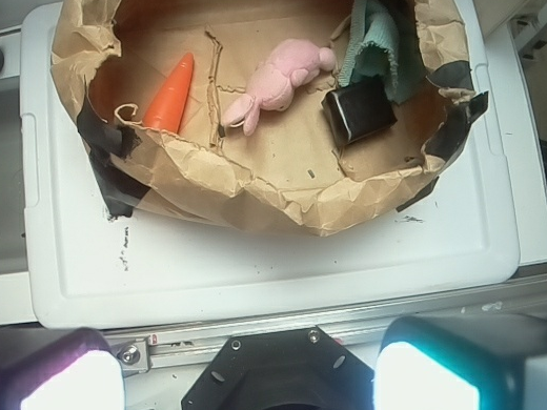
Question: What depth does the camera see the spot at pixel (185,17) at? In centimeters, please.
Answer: around 30.4 cm

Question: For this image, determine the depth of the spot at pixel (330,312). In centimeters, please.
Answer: around 28.3 cm

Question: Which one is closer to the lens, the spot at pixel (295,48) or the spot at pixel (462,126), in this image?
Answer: the spot at pixel (462,126)

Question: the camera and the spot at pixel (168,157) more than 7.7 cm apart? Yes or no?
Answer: yes

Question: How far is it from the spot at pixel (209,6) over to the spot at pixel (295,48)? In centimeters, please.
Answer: around 9.4 cm

